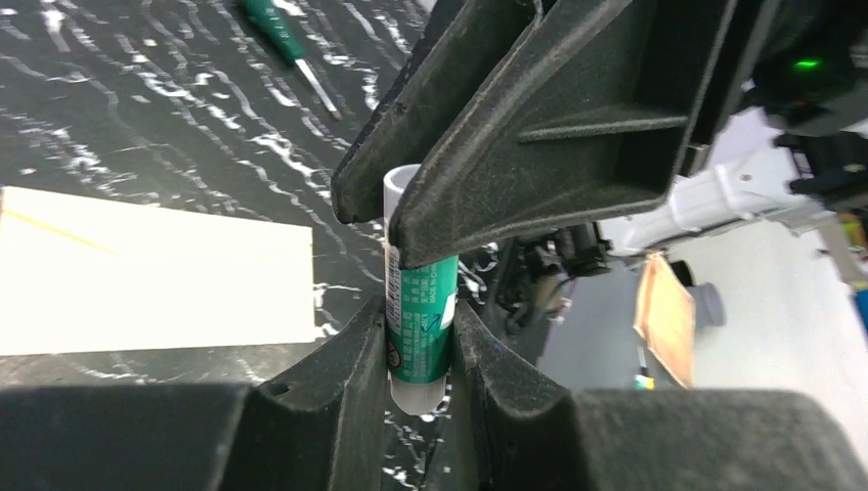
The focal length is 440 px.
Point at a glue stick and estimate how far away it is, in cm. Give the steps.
Location: (420, 288)
Endpoints: (385, 290), (456, 289)
Span in pixels = √((456 - 385)² + (290 - 289)²) = 71 px
True span ≈ 1.8 cm
Depth = focal length · true span / span in pixels = 440 · 1.8 / 71 = 11.2 cm
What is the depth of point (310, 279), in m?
0.420
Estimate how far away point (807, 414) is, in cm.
3.3
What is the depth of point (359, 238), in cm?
47.4
